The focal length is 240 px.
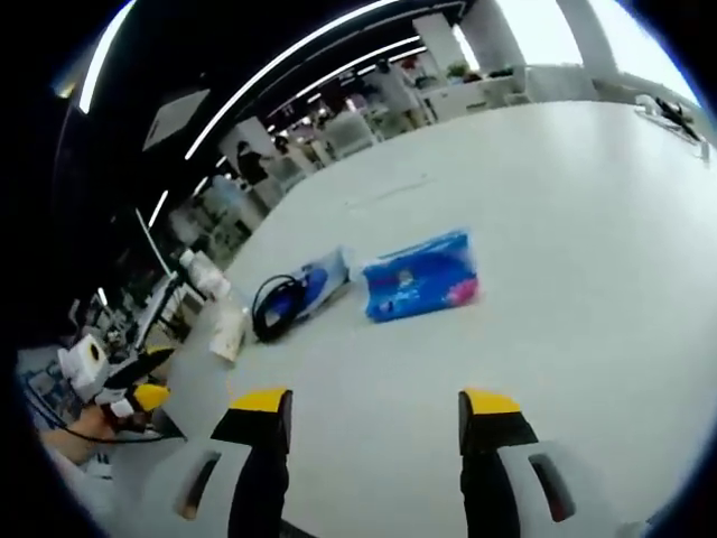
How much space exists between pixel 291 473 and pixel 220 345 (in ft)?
0.789

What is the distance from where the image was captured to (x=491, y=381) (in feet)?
0.528

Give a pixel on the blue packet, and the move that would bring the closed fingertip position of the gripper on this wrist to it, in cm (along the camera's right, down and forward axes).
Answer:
[420,277], offset (4.7, -5.8, 14.0)

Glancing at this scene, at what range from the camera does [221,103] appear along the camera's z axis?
2.710 metres

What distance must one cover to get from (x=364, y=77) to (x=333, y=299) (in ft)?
10.953

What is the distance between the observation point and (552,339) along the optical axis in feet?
0.500

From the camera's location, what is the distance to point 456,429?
148mm

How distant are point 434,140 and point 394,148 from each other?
0.169 meters

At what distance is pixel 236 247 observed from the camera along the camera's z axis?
389.6 centimetres

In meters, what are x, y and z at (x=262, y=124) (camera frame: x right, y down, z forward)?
(-2.064, -2.992, 3.525)

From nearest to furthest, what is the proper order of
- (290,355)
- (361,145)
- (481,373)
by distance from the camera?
(481,373) < (290,355) < (361,145)

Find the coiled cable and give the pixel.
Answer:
(277,303)

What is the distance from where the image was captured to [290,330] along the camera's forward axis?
0.331 m

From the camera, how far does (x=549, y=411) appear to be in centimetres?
11.7

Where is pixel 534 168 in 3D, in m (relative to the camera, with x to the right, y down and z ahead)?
(0.297, -0.199, 0.314)

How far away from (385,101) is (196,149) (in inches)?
163.25

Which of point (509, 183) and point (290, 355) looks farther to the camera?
point (509, 183)

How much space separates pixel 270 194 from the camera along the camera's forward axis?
3.136 meters

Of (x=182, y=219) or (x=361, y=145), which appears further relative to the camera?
(x=182, y=219)
